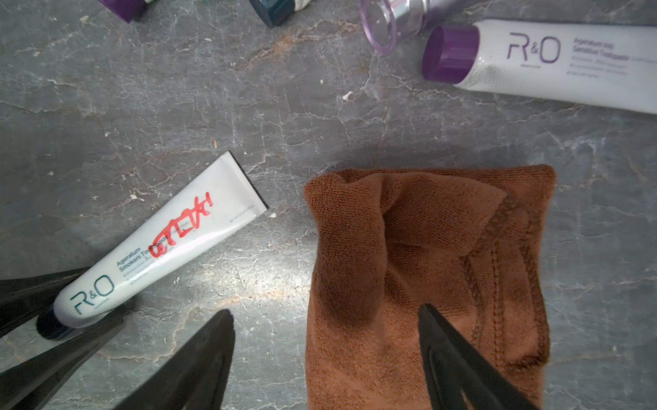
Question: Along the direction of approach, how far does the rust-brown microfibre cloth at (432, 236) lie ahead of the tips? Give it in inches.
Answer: 1.6 in

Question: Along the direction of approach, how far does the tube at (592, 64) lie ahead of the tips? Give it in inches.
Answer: 3.3 in

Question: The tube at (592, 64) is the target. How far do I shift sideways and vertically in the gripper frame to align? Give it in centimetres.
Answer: right: 14.8 cm / up: 9.4 cm

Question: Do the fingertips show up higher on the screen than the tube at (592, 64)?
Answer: no

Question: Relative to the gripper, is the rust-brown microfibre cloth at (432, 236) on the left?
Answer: no

